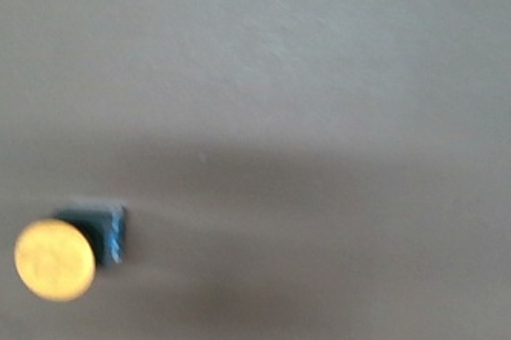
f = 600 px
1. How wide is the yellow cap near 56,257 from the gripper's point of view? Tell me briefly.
The breadth of the yellow cap near 56,257 is about 39 mm.
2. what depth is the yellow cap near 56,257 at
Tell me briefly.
The estimated depth of the yellow cap near 56,257 from the camera is 287 mm.
